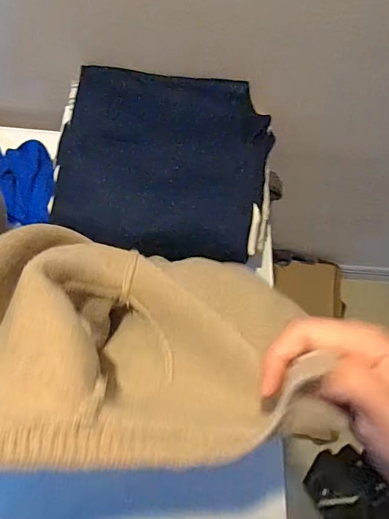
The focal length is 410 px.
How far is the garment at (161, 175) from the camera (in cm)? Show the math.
Opposite edges: (55, 164), (267, 164)
True span ≈ 31.3 cm
Span in pixels = 267 - 55 = 212 px
Distance = focal length * true span / span in pixels = 410 * 31.3 / 212 = 60.5 cm
